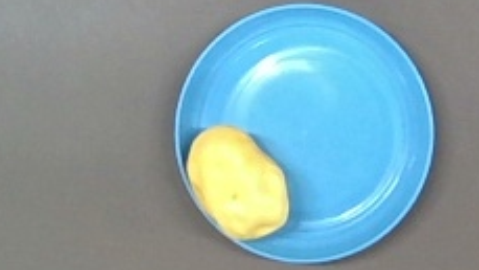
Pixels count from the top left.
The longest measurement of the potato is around 9.2cm.
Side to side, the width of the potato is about 6.2cm.
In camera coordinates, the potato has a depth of 59.3cm.
